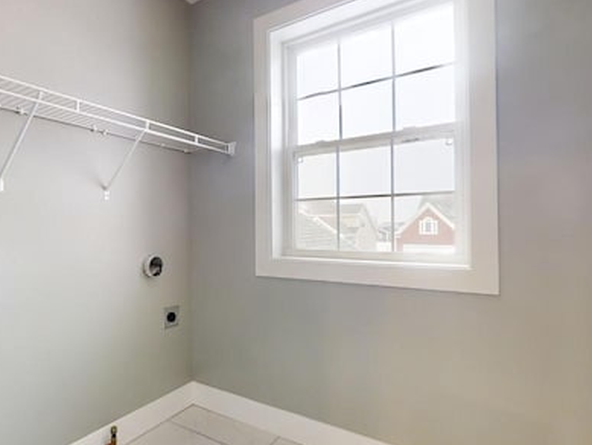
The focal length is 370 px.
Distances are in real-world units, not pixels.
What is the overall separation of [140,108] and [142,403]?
1545 mm

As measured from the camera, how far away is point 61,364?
1488 millimetres

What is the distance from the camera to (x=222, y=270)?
2.08 metres

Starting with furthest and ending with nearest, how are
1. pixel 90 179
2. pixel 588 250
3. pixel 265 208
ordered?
pixel 265 208
pixel 90 179
pixel 588 250

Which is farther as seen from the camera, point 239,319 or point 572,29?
point 239,319

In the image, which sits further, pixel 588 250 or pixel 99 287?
pixel 99 287

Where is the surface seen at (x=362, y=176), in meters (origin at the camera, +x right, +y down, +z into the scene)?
(0.32, -0.23, 1.86)

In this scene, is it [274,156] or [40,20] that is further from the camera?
[274,156]

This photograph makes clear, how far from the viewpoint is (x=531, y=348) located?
1.43 meters

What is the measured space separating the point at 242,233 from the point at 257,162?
0.40m

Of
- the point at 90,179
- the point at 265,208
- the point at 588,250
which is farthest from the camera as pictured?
the point at 265,208

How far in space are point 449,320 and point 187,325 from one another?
1.42 m

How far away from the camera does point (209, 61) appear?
2.12 metres

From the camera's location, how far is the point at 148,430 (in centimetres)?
186

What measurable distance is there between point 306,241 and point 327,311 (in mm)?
394

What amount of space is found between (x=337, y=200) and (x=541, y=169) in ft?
2.75

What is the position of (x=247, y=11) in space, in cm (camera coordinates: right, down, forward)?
(-28, -117, 201)

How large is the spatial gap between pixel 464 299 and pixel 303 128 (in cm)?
114

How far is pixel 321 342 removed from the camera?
1.81 metres

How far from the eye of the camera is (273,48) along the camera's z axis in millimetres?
1967

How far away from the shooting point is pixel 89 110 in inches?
62.5

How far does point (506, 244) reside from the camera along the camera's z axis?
1467 millimetres

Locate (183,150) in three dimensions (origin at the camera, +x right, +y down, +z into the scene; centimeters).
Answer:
(-68, -43, 211)
